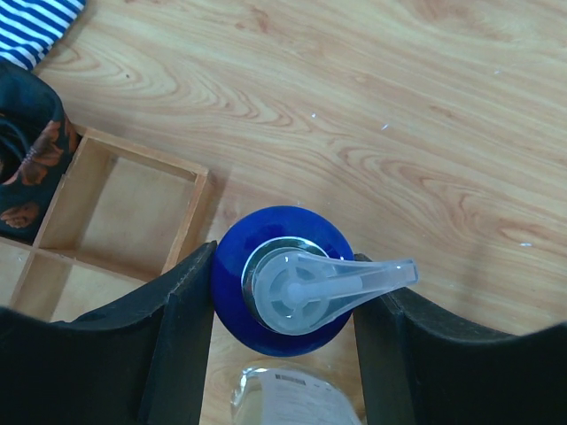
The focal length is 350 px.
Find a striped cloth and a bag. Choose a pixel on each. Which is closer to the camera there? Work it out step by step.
Striped cloth: pixel (32, 24), depth ≈ 26.7 cm
Bag: pixel (34, 126), depth ≈ 22.6 cm
Depths: 22.6 < 26.7
Closer: bag
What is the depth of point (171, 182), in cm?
28.0
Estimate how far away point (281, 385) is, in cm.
22.1
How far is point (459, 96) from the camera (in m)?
0.32
